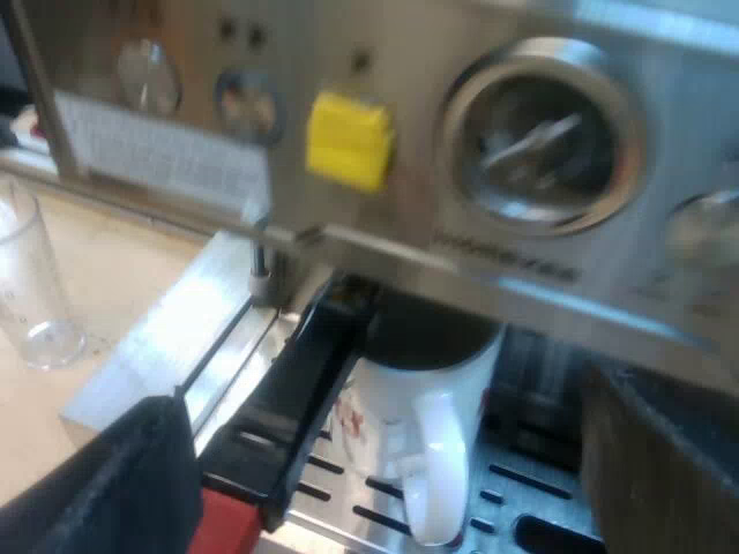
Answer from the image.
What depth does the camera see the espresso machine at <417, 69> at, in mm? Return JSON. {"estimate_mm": 150}
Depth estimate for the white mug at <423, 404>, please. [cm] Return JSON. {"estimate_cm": 27.9}
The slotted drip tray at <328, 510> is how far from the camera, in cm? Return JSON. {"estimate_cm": 33.9}
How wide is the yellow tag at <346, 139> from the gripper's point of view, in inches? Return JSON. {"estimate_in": 0.8}
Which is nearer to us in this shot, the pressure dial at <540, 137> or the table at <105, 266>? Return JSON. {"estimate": "pressure dial"}
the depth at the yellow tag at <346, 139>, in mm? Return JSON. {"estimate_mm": 165}
